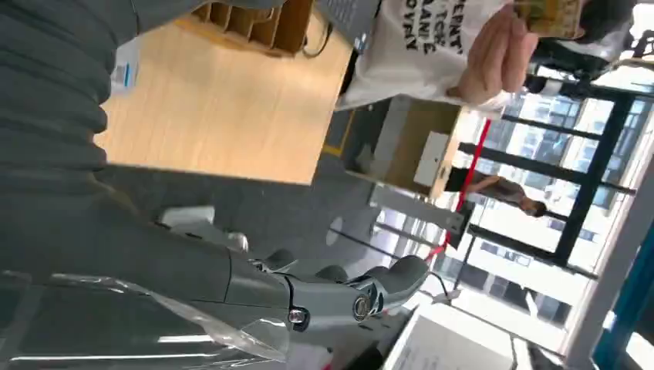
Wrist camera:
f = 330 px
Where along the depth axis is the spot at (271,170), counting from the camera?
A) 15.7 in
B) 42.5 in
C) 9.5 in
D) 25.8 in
D) 25.8 in
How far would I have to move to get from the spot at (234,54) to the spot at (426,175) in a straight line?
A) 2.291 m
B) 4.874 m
A) 2.291 m
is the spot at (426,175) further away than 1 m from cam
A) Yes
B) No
A) Yes
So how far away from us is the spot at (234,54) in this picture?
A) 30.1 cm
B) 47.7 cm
B) 47.7 cm
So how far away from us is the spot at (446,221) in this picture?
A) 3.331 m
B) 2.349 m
A) 3.331 m
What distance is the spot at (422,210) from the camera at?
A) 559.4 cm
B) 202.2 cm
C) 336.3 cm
C) 336.3 cm
